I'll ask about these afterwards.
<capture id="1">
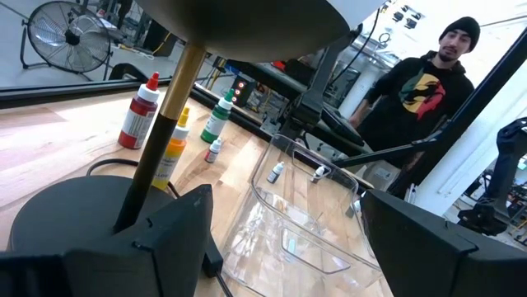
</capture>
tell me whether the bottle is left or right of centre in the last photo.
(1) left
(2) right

(1)

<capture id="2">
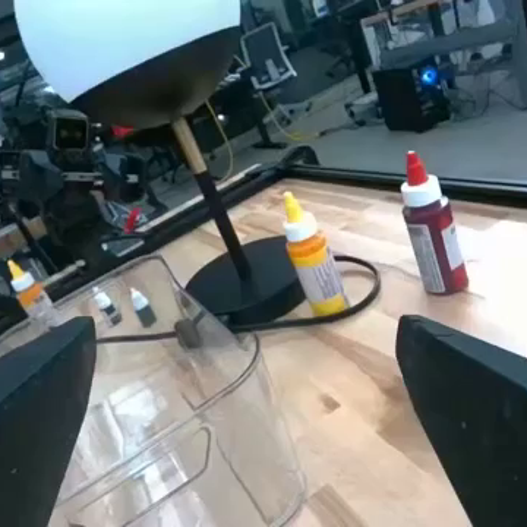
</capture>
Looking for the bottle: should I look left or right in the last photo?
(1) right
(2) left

(1)

